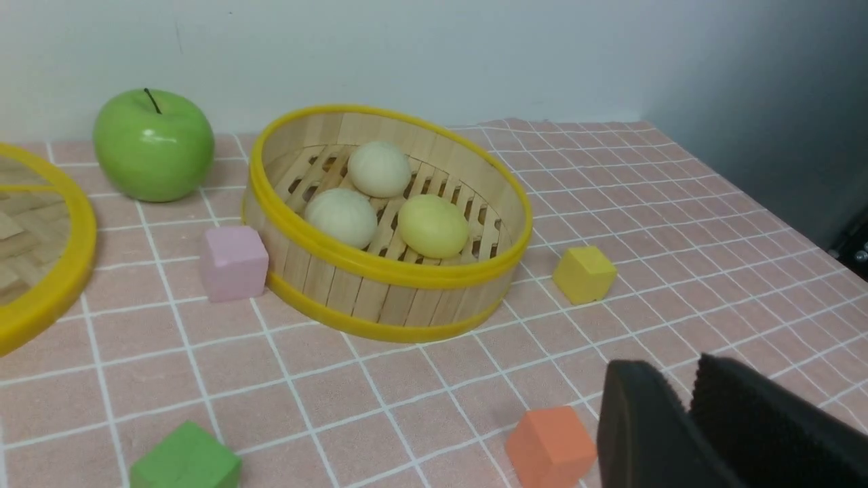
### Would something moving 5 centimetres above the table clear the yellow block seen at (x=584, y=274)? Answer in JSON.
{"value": true}

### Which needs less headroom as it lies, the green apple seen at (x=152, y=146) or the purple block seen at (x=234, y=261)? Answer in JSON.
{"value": "purple block"}

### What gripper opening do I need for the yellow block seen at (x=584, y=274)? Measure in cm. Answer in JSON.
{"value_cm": 5.0}

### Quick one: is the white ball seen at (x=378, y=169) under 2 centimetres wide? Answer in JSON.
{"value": false}

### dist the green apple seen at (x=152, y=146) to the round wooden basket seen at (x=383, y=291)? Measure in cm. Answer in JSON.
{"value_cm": 18.9}

